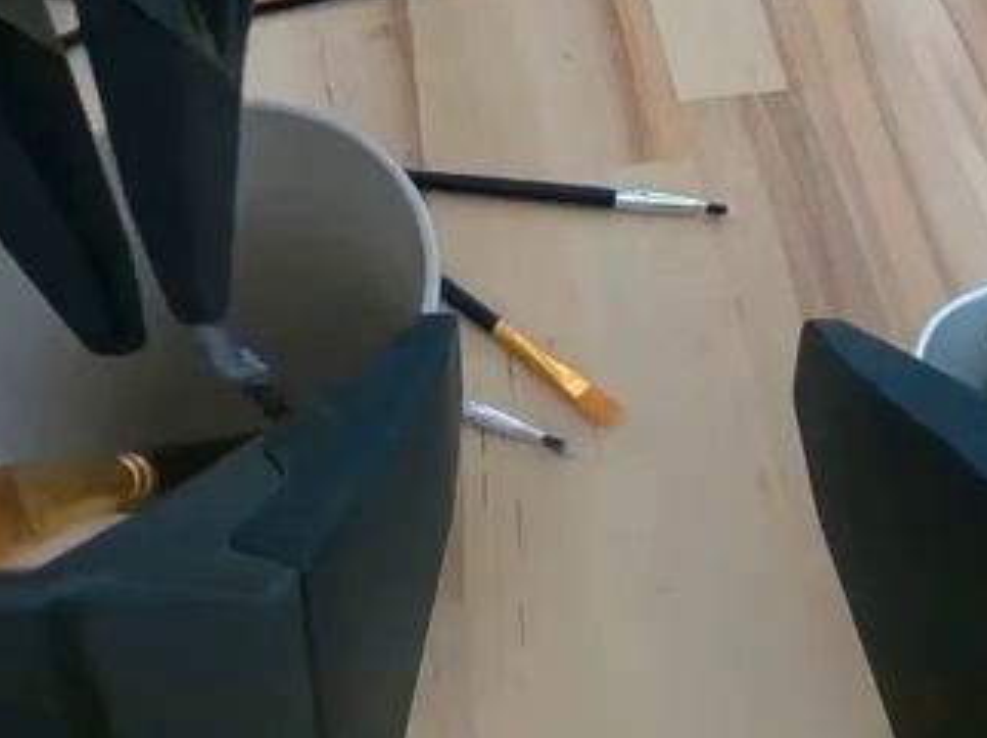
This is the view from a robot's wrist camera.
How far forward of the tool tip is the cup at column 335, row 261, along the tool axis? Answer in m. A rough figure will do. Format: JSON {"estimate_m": 0.11}
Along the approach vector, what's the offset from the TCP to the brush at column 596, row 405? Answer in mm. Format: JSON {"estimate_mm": 159}
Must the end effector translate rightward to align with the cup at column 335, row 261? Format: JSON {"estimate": false}
